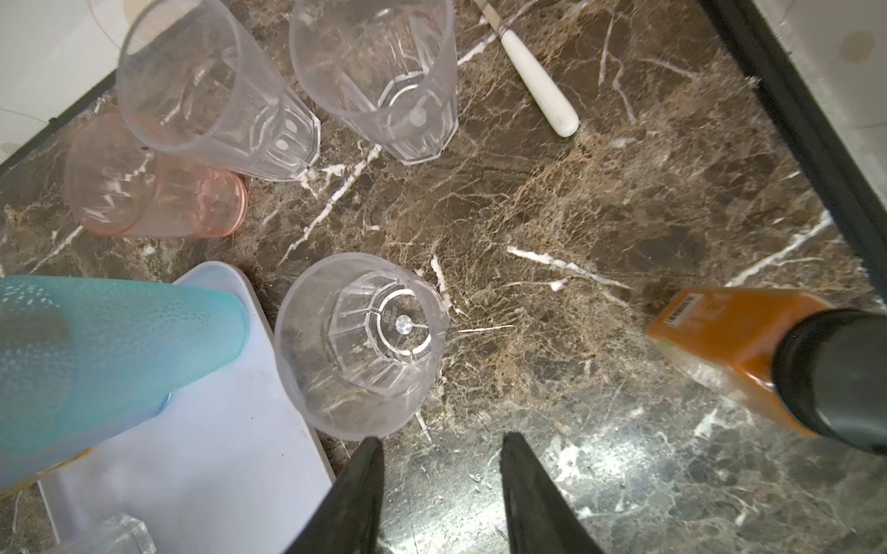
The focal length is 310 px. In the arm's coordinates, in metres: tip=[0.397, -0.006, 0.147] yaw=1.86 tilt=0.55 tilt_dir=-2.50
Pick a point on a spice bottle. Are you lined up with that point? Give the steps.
Spice bottle: at (749, 350)
Spot straight below the gripper: (478, 356)
Gap right in the picture ≈ 0.115 m
Gap up in the picture ≈ 0.023 m
Picture right, in the arm's axes = (cos(yaw), sin(yaw)) = (cos(1.86), sin(1.86)) = (-0.285, 0.958)
Picture up, in the arm's axes = (-sin(yaw), cos(yaw)) = (-0.958, -0.285)
Move = gap right × picture right + gap up × picture up = 0.115 × (-0.285, 0.958) + 0.023 × (-0.958, -0.285) = (-0.055, 0.104) m
Target = tip + move = (0.397, -0.006) + (-0.055, 0.104) = (0.342, 0.098) m
Length of the move = √((-0.055)² + 0.104²) = 0.118 m
Lined up (within 0.02 m)? 0.118 ≥ 0.02, so no
